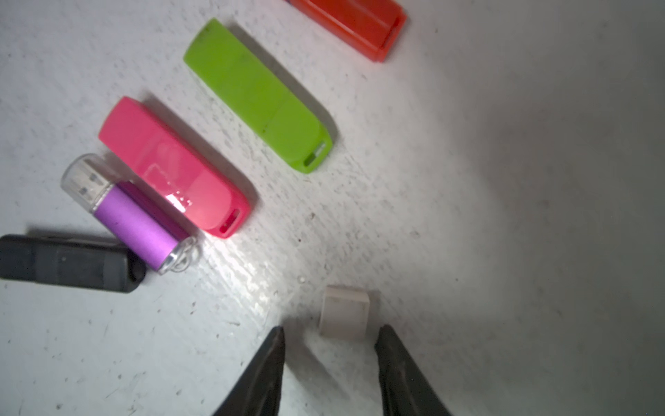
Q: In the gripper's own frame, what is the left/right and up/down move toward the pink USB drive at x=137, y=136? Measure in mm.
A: 69 left, 72 up
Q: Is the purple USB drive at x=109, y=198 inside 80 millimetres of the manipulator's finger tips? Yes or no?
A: no
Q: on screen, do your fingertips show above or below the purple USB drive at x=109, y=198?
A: below
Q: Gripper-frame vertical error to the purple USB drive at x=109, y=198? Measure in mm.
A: 52 up
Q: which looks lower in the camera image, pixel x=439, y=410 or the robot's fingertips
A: pixel x=439, y=410
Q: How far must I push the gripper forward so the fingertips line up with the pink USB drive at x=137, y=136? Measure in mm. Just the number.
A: 20
